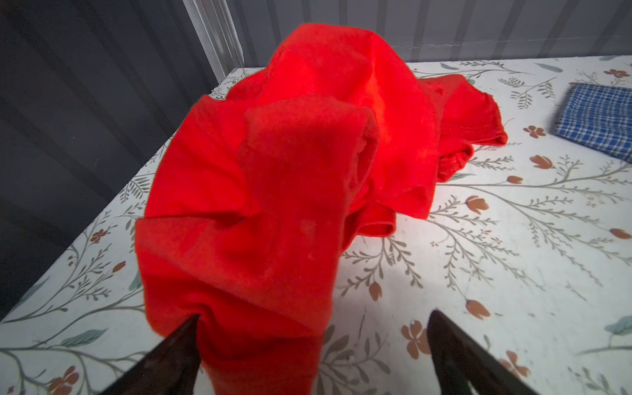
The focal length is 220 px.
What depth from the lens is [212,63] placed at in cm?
39.1

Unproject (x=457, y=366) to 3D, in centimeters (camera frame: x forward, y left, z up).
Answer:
(7.5, -4.8, -5.3)

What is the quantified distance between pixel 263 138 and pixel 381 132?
0.086 m

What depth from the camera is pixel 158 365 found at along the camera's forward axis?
2.66 inches

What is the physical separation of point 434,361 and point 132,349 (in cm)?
17.2

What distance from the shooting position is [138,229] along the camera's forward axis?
4.52 inches

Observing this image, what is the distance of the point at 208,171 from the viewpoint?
0.145 meters

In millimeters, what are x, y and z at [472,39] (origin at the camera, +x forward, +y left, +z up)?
(320, -227, 215)

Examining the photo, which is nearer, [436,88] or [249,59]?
[436,88]

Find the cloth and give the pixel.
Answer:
(291, 170)

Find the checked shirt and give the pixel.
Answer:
[598,120]

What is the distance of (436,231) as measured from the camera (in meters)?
0.160

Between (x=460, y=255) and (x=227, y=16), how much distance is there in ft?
1.501

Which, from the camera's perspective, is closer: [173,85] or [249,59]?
[173,85]

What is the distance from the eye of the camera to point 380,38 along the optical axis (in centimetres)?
15.0

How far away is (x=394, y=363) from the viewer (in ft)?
0.388

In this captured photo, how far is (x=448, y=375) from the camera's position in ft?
0.264

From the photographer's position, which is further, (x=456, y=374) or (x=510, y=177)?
(x=510, y=177)

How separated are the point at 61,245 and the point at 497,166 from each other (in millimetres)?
417
